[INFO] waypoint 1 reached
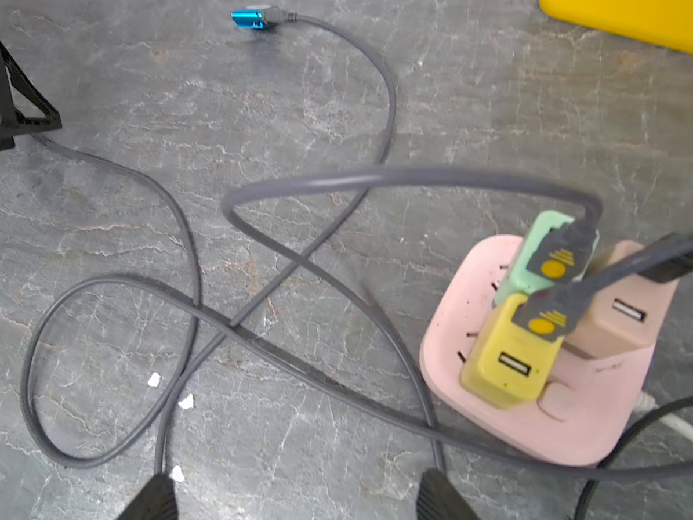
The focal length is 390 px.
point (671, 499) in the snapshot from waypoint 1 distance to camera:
0.22 meters.
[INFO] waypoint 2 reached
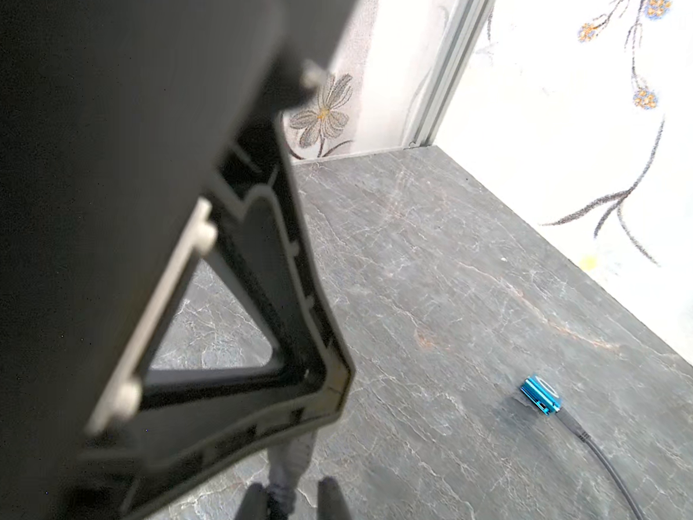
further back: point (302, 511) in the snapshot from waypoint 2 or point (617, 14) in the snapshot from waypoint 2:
Point (617, 14) in the snapshot from waypoint 2.
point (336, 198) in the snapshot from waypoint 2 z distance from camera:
0.49 meters.
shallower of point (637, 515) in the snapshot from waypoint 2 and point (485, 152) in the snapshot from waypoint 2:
Point (637, 515) in the snapshot from waypoint 2.
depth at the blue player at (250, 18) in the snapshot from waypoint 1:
0.35 meters.
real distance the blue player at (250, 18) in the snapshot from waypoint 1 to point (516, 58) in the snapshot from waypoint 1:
0.22 meters.
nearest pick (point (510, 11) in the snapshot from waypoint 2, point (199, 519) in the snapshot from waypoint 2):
Point (199, 519) in the snapshot from waypoint 2.
